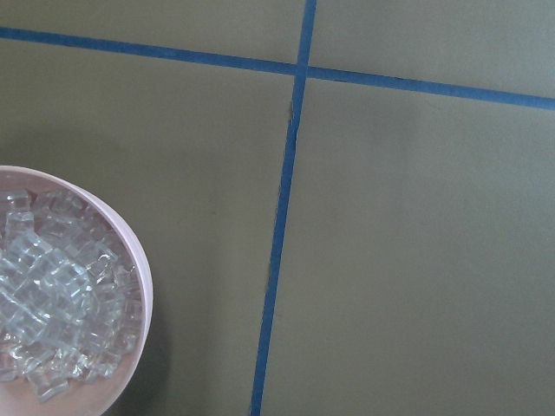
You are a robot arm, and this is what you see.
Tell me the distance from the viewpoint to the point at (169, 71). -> about 366 mm
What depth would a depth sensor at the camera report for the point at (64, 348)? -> about 317 mm
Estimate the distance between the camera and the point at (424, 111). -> about 365 mm
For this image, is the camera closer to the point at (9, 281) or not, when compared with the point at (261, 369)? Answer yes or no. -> yes
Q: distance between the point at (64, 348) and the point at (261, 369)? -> about 170 mm
